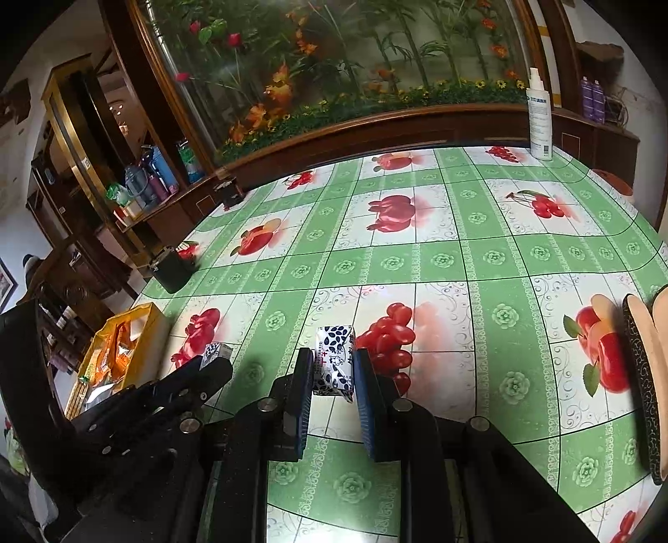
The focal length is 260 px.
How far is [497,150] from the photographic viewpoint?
352 mm

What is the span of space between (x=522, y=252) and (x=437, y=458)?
0.730 ft

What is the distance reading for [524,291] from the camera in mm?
166

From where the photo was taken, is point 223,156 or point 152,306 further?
point 223,156

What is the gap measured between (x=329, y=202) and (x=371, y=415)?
34.9 centimetres

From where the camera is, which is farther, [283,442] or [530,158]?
[530,158]

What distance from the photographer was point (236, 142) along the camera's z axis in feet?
3.760

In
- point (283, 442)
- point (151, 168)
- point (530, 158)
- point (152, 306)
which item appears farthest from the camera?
point (151, 168)

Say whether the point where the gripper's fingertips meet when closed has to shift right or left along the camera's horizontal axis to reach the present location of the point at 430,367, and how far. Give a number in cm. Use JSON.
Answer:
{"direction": "right", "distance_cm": 6.7}

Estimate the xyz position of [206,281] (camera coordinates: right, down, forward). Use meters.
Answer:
(-0.180, -0.010, 0.343)

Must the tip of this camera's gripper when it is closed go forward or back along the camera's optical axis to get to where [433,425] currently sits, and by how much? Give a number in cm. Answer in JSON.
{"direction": "back", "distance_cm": 6.3}

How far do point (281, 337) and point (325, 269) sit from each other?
0.088 meters

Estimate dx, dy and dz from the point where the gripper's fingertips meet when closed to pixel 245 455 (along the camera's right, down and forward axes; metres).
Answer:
(-0.024, 0.008, -0.074)

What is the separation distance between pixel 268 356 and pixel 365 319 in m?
0.089

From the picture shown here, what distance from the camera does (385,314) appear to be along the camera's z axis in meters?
0.202

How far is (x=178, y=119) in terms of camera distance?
100.1 cm

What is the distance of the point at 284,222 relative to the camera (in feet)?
1.249

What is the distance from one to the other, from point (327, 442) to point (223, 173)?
0.571 meters

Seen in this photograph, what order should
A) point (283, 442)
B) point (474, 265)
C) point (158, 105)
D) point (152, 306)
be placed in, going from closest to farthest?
point (283, 442) → point (474, 265) → point (152, 306) → point (158, 105)

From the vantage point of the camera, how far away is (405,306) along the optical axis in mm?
201

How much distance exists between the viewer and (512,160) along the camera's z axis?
317 millimetres

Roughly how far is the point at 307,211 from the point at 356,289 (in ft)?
0.663

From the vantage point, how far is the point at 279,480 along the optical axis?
133 mm

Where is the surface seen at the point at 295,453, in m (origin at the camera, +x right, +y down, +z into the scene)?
(-0.010, 0.049, 0.064)

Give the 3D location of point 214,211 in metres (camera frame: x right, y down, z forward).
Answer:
(-0.284, -0.189, 0.567)

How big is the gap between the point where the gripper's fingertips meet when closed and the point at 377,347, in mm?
65

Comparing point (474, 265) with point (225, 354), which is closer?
point (225, 354)
